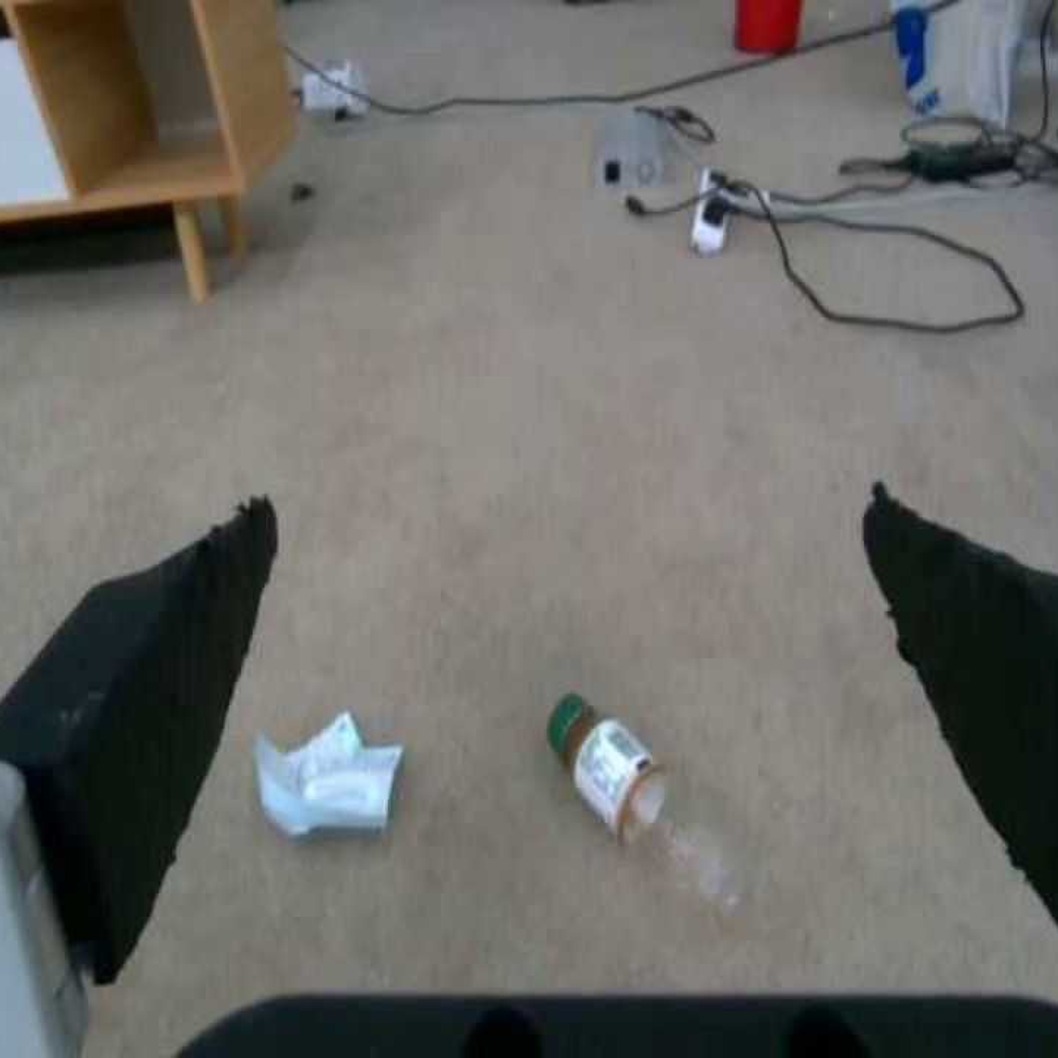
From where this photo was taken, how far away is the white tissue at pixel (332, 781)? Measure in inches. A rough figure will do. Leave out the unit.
22

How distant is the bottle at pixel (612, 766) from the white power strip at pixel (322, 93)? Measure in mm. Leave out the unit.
1932

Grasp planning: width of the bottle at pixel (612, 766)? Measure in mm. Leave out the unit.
53

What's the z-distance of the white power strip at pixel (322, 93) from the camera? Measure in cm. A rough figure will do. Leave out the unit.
203

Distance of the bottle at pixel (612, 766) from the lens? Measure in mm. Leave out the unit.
525

